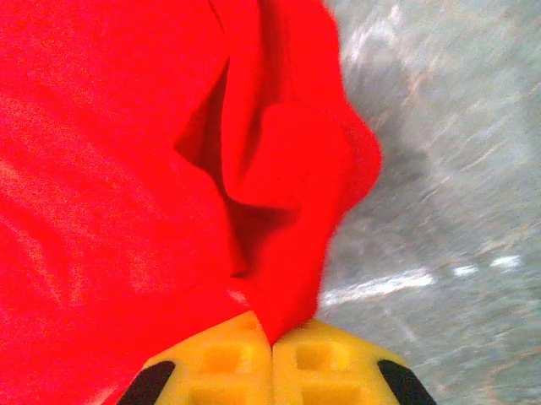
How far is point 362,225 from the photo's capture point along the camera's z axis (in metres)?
0.14

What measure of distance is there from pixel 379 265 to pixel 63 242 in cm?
15.3

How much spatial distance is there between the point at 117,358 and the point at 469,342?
0.552ft

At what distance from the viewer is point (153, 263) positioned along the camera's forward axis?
15.4 cm

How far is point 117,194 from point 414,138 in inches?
5.05

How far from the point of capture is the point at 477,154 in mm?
117

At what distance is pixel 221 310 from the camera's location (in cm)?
14.7

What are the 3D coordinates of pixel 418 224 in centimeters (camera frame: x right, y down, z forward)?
(5.7, 1.0, 12.9)

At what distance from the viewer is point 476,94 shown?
0.11m

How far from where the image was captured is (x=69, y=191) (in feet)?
0.52

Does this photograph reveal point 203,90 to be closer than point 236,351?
No

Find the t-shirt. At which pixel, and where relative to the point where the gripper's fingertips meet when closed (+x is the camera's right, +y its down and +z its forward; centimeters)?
(110, 168), offset (-7.3, -4.9, 5.3)

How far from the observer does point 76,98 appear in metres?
0.14

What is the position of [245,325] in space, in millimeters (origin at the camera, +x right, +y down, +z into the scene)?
(-7, 31, 80)

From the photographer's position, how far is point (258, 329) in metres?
0.08

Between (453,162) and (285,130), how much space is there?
0.204ft

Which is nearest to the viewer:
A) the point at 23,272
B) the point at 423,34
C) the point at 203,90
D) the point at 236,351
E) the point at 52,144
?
the point at 236,351

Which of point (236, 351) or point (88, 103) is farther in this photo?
point (88, 103)
